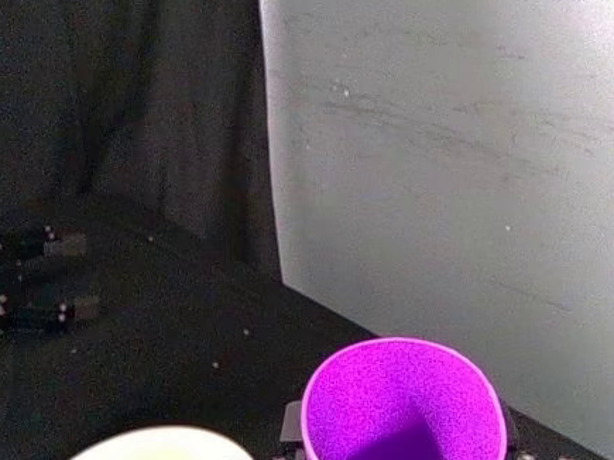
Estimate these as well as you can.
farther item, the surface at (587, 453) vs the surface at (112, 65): the surface at (112, 65)
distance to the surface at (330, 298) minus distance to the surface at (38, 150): 19.3 centimeters
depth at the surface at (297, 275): 115.7 centimeters
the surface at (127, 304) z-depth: 64.7 centimeters
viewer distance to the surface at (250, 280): 69.6 centimeters
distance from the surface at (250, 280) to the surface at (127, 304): 14.3 centimeters
